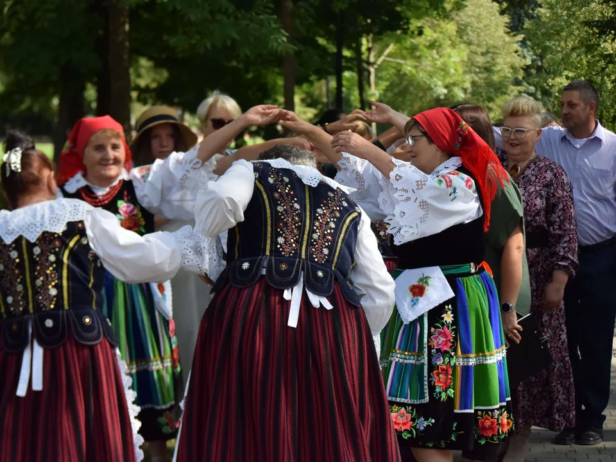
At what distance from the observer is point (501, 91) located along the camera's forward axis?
18.0 m

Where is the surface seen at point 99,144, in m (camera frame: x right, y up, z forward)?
(-1.11, 0.46, 5.01)

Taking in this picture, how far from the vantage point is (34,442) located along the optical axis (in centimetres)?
371

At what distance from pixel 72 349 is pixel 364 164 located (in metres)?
1.71

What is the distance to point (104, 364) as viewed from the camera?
12.7 ft

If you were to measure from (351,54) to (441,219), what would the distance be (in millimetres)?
12641

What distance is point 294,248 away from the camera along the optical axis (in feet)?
12.5

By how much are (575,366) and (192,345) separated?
2.36 meters

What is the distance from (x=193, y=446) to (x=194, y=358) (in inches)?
14.0

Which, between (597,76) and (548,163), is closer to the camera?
(548,163)

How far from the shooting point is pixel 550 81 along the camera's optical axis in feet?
32.1

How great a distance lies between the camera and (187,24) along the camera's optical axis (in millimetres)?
12703

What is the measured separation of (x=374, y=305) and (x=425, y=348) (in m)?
0.52

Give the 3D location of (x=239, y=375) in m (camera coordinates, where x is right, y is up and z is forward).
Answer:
(-0.27, -0.57, 3.72)

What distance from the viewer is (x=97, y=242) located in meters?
3.80

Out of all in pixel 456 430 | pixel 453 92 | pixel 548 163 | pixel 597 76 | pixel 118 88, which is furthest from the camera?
pixel 453 92

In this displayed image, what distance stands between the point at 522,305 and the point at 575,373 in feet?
4.03

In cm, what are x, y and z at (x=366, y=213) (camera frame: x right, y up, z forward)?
(30, 9, 485)

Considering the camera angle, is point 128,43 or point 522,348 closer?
point 522,348

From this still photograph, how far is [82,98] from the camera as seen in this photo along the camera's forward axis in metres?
16.6

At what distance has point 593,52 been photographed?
301 inches

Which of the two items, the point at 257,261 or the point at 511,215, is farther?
the point at 511,215

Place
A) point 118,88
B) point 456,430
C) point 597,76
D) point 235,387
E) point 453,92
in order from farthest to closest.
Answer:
point 453,92 > point 118,88 > point 597,76 > point 456,430 > point 235,387
